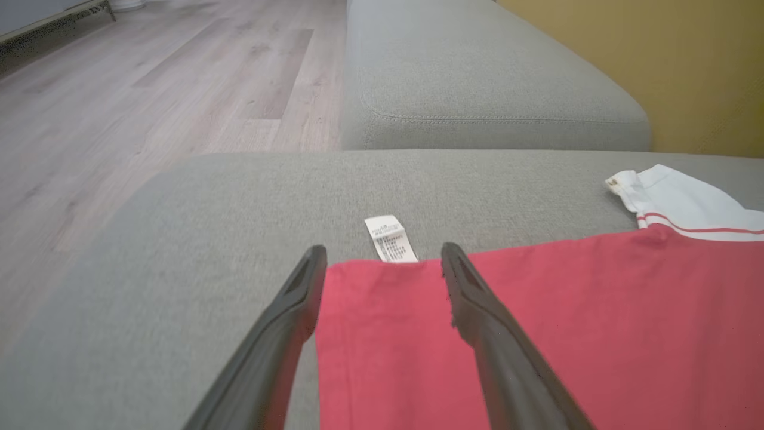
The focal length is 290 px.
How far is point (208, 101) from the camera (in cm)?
118.3
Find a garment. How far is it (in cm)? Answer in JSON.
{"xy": [632, 303], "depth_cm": 19.1}
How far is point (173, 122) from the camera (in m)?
1.064
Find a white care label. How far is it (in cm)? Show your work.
Pixel: (385, 229)
Endpoints: (375, 247), (406, 234)
Size in pixels = sqrt((406 - 375)**2 + (247 - 234)**2) = 34 px
True size ~ 2.7 cm
Depth = focal length * true size / size in pixels = 290 * 2.7 / 34 = 23.0 cm
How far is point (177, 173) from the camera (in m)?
0.305
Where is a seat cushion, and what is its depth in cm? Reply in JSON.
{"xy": [117, 356], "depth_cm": 17.1}
